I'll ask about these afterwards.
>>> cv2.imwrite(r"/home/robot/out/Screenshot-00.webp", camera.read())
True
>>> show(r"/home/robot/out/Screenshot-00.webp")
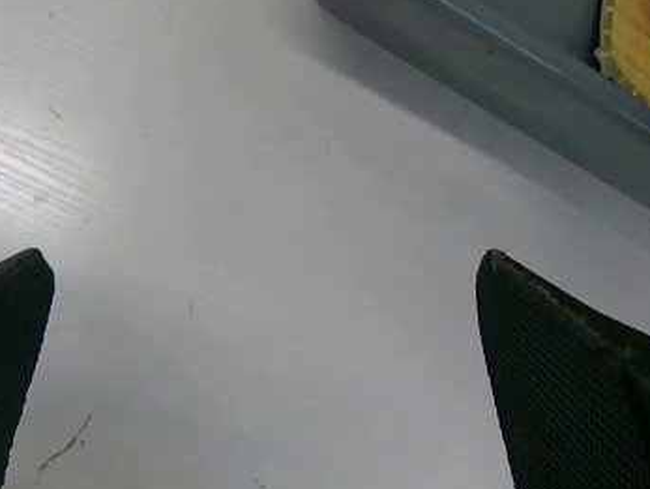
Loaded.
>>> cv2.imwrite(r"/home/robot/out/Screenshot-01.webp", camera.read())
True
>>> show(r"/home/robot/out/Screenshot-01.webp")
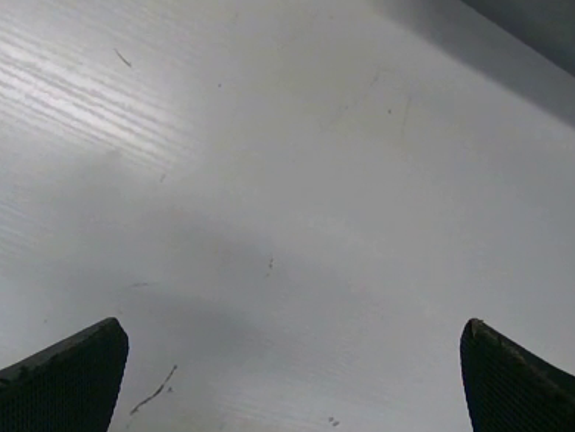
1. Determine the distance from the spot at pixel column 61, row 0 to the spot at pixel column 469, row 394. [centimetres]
28.8
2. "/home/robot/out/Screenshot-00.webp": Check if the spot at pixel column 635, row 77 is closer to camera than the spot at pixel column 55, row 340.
No.
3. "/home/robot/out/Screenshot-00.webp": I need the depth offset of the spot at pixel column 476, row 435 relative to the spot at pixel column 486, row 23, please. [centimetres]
17.6
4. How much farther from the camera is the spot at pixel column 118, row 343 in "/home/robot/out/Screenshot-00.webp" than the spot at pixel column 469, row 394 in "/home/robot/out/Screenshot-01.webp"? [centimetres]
30.6
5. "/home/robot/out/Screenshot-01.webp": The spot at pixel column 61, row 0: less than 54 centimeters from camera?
Yes.
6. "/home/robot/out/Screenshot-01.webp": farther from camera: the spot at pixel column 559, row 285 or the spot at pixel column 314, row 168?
spot at pixel column 559, row 285
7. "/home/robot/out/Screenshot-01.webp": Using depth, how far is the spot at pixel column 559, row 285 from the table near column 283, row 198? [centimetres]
23.3
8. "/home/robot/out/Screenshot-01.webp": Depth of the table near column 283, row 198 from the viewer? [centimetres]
36.2
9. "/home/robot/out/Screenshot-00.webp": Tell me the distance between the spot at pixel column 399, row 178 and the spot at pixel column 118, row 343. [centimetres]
21.8
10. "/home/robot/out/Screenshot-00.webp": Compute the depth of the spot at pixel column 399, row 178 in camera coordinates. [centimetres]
51.6
